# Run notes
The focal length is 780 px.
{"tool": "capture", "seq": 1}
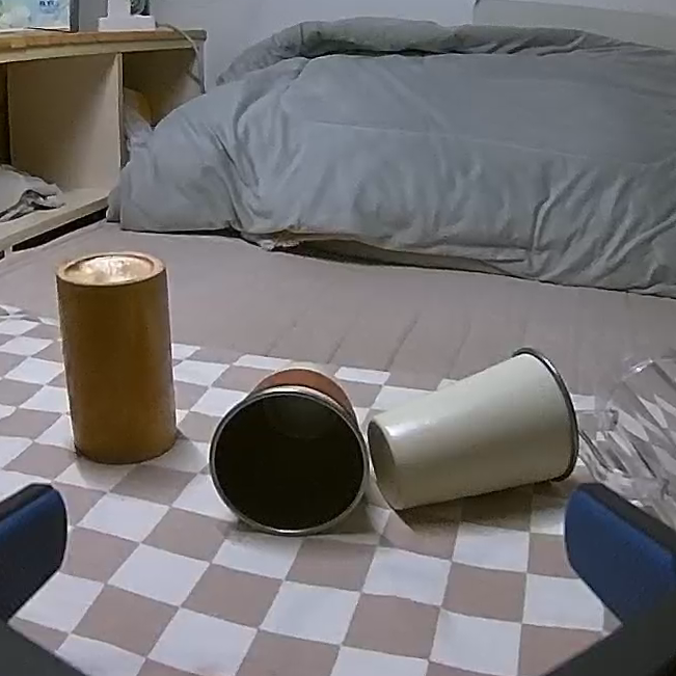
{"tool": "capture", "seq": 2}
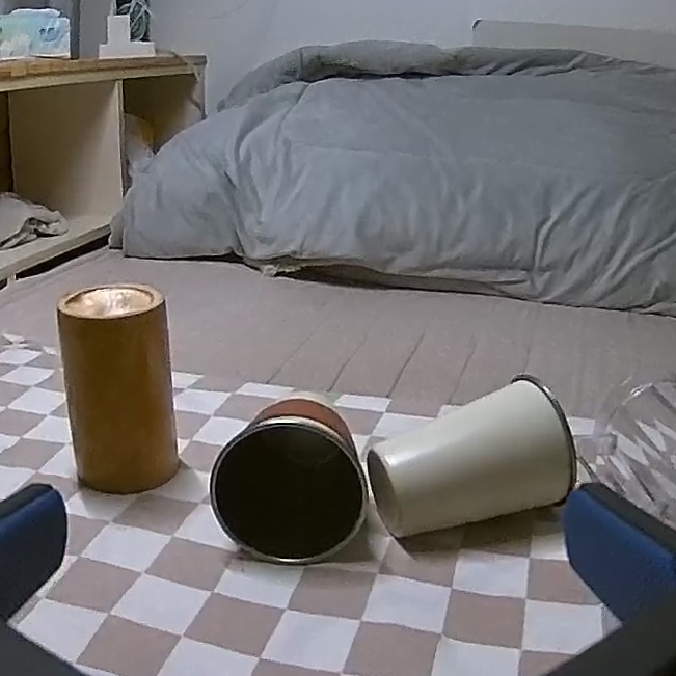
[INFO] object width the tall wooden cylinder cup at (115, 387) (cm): 7.0
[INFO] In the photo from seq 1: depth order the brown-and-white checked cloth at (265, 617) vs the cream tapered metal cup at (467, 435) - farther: cream tapered metal cup
